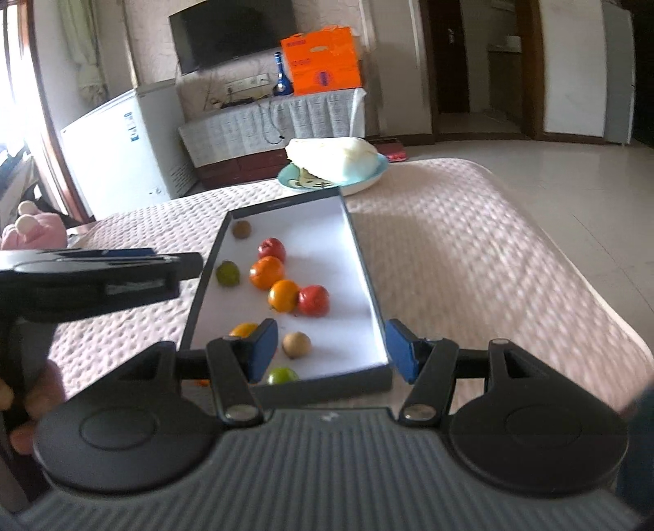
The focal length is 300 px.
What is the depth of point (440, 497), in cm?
3.3
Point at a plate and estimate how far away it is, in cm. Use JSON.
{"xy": [287, 174], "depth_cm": 56.5}
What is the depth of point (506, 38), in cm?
200.7
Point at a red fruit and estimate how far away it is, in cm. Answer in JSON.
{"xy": [314, 297], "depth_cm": 27.8}
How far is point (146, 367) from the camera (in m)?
0.070
